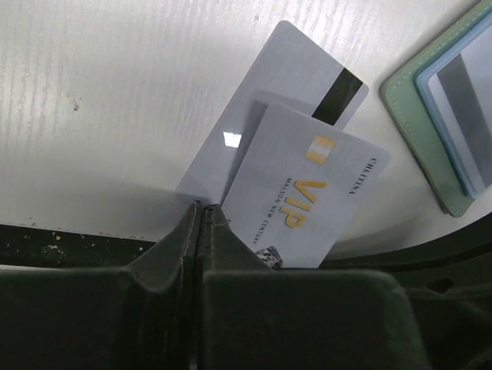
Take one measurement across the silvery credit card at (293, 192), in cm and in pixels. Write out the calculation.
Real size ≈ 5.6 cm
Edge pixels: (240, 167), (350, 219)
Size in pixels = √((350 - 240)² + (219 - 167)²) = 122 px
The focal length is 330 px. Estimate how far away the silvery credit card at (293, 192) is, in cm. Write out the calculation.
Distance = focal length · real size / size in pixels = 330 · 5.6 / 122 = 15.1 cm
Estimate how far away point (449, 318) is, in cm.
13.1
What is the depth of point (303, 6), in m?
0.13
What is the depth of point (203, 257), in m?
0.09
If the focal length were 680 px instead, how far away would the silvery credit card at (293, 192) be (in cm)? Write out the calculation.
Distance = focal length · real size / size in pixels = 680 · 5.6 / 122 = 31.2 cm
